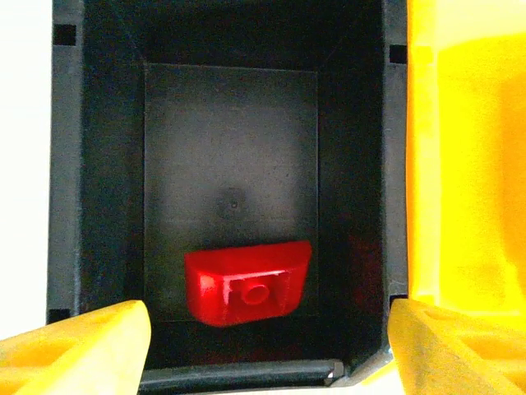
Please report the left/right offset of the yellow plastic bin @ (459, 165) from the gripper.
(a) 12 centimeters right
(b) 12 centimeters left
(a)
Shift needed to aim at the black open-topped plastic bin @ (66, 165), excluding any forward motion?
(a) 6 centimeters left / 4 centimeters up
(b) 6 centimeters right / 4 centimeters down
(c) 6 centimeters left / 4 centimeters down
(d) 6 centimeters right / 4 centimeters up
(a)
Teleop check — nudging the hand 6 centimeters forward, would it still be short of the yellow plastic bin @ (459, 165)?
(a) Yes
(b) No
(a)
